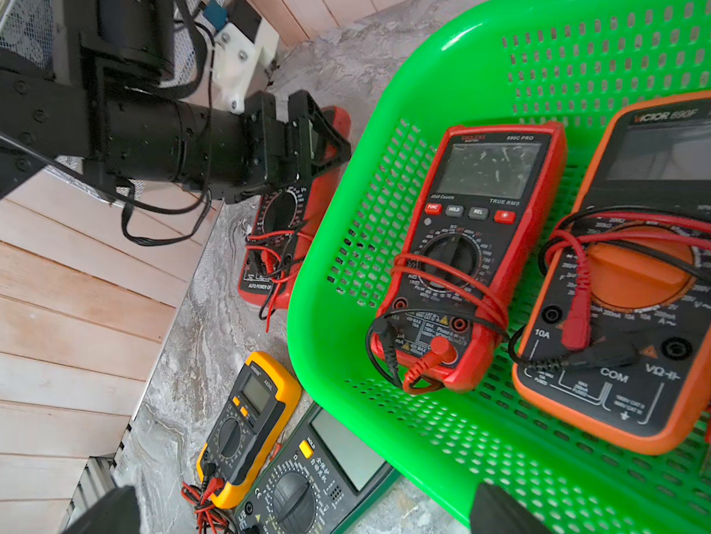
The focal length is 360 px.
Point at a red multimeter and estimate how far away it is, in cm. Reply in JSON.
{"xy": [495, 173], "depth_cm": 24.0}
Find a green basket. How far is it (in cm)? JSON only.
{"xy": [560, 52], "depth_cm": 22.3}
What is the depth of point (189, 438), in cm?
46.2
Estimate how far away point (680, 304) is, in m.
0.168
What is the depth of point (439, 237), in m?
0.245
